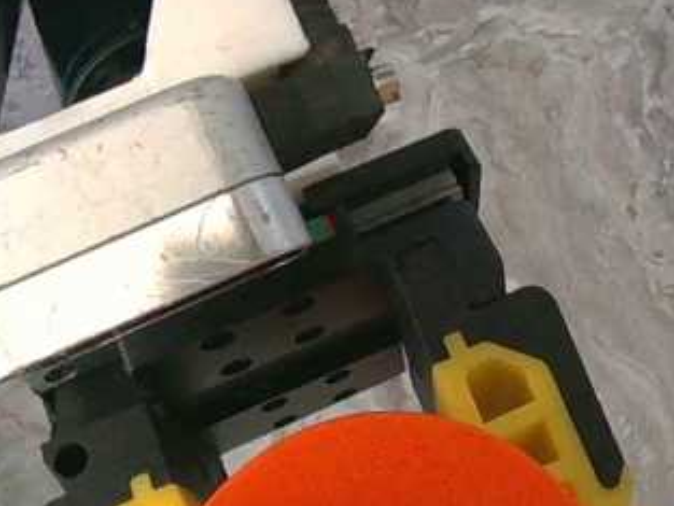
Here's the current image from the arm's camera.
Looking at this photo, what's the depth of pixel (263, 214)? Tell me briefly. Close to 9.6 centimeters.
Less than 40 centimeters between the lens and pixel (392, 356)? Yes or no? yes
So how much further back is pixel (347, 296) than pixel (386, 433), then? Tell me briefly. Estimated 7.8 centimeters.
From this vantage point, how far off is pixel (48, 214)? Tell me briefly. Around 9.4 centimeters.
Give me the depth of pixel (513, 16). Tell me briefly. Around 60.0 centimeters.
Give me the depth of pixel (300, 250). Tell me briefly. 10.4 centimeters, roughly.
